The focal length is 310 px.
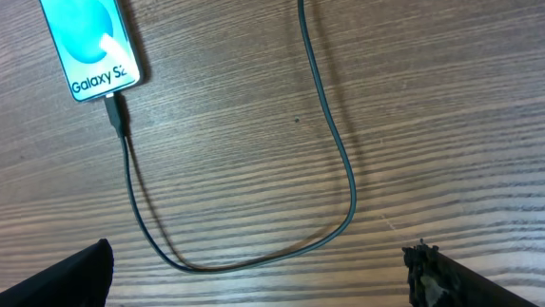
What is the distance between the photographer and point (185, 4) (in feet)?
0.73

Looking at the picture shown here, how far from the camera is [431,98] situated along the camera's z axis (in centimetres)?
20.5

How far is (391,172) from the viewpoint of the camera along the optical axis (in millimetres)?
220

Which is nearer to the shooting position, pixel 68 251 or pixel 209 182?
pixel 209 182

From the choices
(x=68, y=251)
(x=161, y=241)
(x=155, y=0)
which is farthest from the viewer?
(x=68, y=251)

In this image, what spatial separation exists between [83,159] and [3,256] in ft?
0.53

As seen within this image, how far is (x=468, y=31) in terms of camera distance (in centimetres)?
19.2

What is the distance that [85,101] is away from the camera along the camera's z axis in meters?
0.25

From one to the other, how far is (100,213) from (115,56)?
14.3 centimetres

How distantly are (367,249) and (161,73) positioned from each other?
208 millimetres

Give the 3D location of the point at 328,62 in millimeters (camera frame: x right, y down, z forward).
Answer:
(38, -63, 212)

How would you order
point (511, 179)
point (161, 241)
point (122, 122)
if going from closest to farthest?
point (511, 179), point (122, 122), point (161, 241)

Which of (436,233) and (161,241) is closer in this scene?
(436,233)

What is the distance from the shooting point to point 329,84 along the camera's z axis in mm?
215

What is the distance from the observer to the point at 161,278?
0.918ft

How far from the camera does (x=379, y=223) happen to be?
0.23 metres

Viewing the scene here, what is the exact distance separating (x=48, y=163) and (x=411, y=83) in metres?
0.32

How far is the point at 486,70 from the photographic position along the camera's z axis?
195 millimetres

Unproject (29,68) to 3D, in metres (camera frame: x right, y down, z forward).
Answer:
(-0.215, -0.075, 0.261)

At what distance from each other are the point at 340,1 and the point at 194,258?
232 millimetres

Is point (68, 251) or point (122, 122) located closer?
point (122, 122)

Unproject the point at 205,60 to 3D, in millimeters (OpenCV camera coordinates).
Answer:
(-50, -70, 229)

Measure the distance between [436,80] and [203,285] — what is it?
0.803 feet
